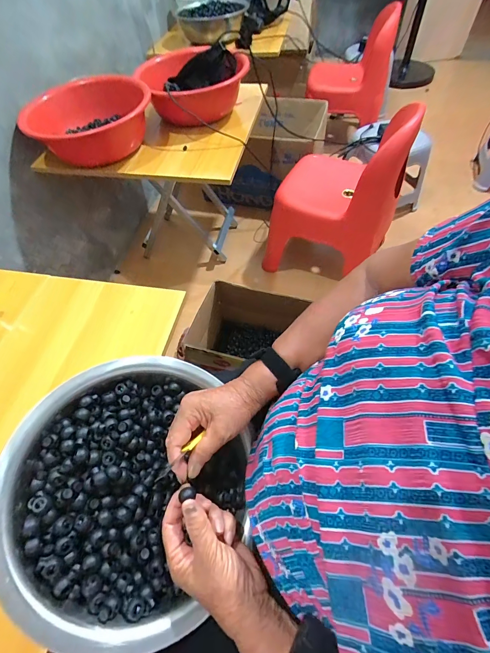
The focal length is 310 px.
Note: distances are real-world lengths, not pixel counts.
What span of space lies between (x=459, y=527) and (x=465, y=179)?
1869mm

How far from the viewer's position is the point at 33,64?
35.49 inches

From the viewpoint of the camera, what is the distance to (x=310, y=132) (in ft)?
5.168

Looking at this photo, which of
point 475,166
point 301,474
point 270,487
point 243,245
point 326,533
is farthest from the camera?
point 475,166

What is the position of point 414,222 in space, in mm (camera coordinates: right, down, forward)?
(811, -500, 1504)

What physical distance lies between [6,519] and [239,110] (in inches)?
45.60

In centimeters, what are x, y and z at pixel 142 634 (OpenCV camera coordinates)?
(-10.0, 29.9, 30.4)

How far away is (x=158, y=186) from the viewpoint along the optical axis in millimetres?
1077

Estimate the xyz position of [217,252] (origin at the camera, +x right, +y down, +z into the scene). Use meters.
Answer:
(-0.110, -0.300, 1.276)

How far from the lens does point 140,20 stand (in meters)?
1.243

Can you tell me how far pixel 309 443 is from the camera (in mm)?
257

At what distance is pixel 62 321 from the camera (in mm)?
691

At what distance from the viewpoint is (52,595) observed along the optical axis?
30.4 cm

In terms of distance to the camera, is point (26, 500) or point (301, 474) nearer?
point (301, 474)

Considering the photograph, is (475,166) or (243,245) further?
(475,166)

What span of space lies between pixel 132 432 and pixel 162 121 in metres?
0.975

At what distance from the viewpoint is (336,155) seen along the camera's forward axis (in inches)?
49.92

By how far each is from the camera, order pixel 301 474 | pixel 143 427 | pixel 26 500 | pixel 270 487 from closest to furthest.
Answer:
pixel 301 474 < pixel 270 487 < pixel 26 500 < pixel 143 427

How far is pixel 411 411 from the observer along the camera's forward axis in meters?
0.197

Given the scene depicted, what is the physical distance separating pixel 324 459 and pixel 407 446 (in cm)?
6.4

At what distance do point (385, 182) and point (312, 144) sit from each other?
0.464 meters

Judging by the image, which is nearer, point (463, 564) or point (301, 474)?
point (463, 564)

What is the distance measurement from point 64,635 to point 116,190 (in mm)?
1402
